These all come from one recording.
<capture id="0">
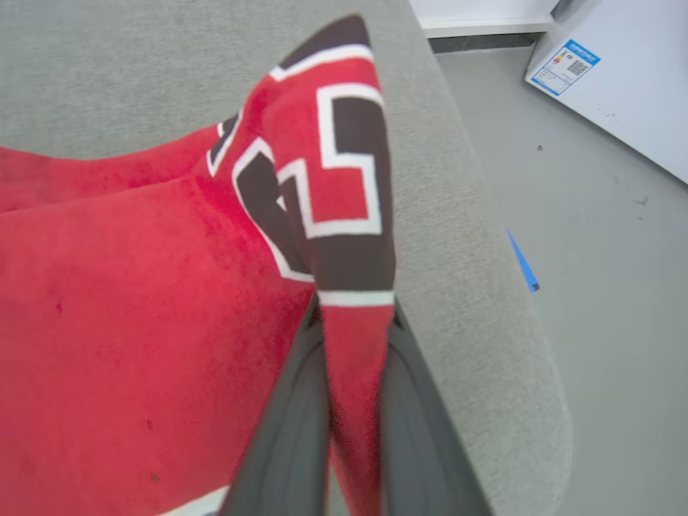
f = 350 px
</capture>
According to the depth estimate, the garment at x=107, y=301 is 15 cm from the camera.
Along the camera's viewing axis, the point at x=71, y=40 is 19 cm out.
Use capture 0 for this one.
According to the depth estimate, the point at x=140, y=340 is 15 cm from the camera.
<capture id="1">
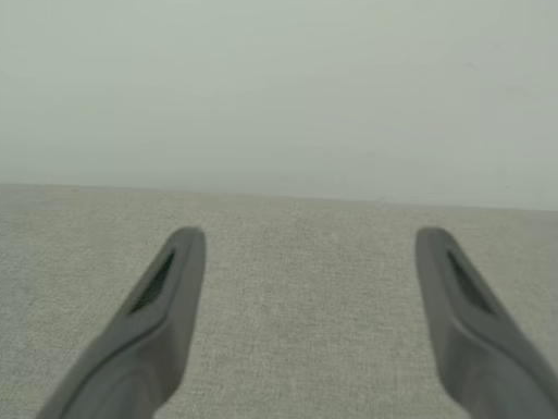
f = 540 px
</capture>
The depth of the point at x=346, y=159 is 68 cm.
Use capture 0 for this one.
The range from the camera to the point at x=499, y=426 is 20 cm.
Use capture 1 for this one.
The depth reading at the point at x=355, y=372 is 31 cm.
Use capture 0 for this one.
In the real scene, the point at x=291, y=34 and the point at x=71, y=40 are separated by 13 cm, point to point.
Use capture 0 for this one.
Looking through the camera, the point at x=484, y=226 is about 23 cm away.
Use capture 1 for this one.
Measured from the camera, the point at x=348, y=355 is 33 cm away.
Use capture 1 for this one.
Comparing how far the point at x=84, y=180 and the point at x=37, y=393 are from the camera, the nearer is the point at x=37, y=393.
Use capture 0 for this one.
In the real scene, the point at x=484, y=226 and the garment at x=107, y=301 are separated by 21 cm, point to point.
